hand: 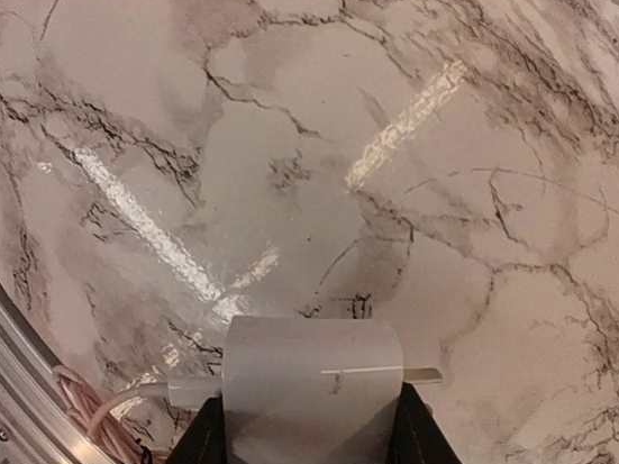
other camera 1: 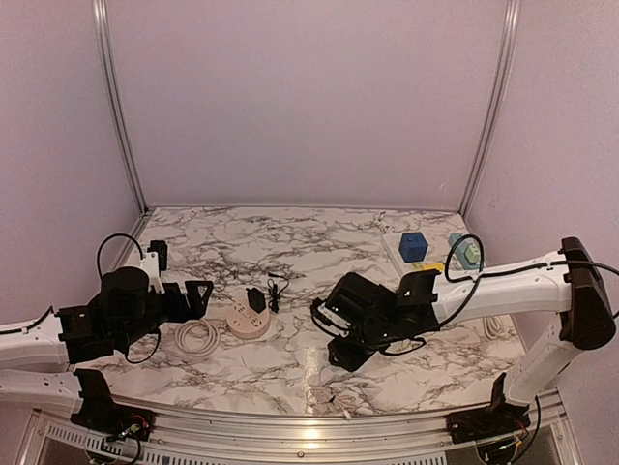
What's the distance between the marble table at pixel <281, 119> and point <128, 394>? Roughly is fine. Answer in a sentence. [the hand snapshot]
Point <128, 394> lies at a distance from the marble table at pixel <281, 119> of about 14 centimetres.
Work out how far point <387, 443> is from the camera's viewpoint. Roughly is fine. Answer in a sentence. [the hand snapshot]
The camera depth at point <387, 443> is 8 centimetres.
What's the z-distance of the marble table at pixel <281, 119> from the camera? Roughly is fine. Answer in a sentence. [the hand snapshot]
Along the camera's viewing axis, the marble table at pixel <281, 119> is 15 centimetres out.
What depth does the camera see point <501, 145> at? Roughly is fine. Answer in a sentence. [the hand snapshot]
Seen from the camera, point <501, 145> lies at a depth of 14 centimetres.
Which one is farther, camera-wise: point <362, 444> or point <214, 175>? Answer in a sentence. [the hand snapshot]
Of the two, point <362, 444> and point <214, 175>, the farther is point <214, 175>.
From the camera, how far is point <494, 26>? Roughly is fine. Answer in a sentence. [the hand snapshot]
Looking through the camera, point <494, 26> is about 14 centimetres away.
